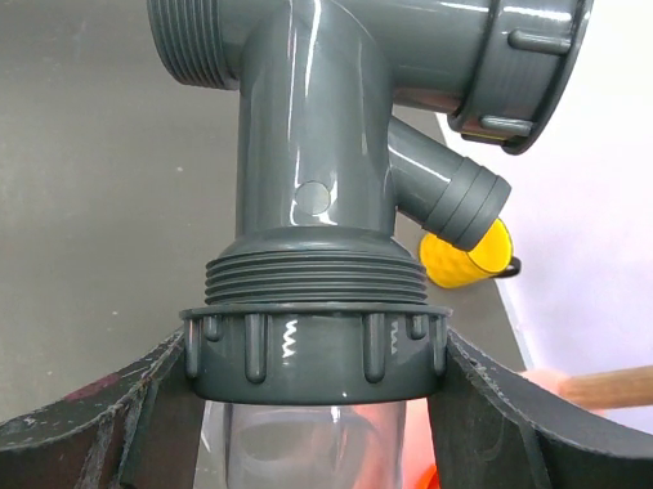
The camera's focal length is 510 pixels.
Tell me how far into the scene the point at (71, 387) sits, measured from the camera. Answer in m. 0.429 metres
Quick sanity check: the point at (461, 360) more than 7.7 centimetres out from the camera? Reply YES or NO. YES
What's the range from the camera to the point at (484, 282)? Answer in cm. 72.0 centimetres
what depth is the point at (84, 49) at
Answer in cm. 54.1 centimetres
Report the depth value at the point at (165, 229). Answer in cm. 51.8 centimetres
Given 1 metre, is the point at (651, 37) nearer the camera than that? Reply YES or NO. YES
